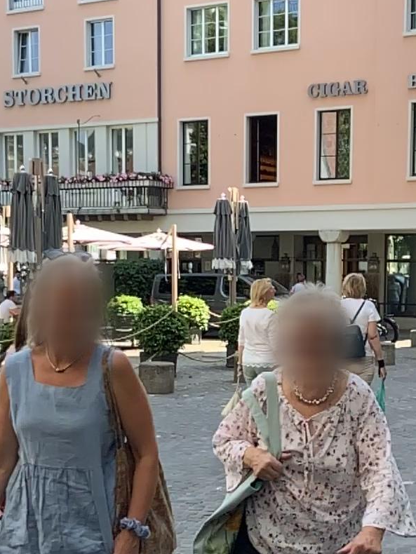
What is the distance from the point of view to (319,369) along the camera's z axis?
3.32 m

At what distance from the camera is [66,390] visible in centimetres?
310

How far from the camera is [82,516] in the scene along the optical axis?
308 cm

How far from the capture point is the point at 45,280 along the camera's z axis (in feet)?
10.1

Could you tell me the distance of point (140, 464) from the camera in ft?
10.4

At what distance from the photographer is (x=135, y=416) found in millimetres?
3230

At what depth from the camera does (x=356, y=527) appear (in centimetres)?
329
